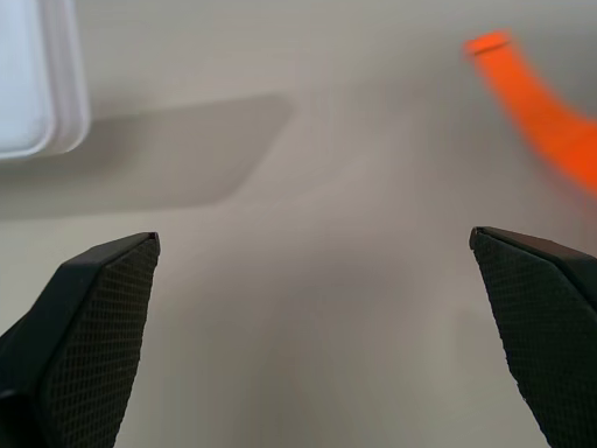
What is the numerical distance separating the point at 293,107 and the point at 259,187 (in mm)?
50

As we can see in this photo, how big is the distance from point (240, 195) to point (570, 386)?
0.510 feet

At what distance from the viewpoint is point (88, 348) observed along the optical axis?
0.065 metres

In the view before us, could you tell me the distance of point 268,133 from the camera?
22.4 cm

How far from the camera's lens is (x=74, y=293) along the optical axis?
0.066 meters

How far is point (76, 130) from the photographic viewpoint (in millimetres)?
181

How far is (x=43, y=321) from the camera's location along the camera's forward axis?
6.2cm

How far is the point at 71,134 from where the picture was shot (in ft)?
0.586

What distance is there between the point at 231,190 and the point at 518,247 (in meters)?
0.145

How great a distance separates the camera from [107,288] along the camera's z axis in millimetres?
72

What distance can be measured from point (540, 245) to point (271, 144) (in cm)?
15.6

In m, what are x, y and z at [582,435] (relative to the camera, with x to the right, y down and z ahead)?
(0.041, 0.031, 0.069)

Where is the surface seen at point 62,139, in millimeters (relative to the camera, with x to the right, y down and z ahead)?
(-93, -33, 175)

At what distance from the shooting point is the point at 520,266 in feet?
0.272

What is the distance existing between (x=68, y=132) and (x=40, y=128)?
11 mm

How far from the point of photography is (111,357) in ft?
0.243

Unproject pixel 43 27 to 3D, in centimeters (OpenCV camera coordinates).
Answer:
(-9.8, -7.5, 16.9)
